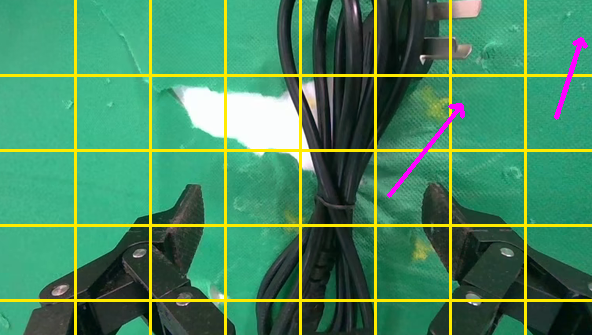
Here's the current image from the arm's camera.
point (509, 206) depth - 144 millimeters
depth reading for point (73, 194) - 230 millimeters
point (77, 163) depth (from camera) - 225 millimeters
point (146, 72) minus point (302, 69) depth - 44 millimeters
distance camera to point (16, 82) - 229 millimeters
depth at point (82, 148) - 222 millimeters
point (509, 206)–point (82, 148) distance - 245 millimeters
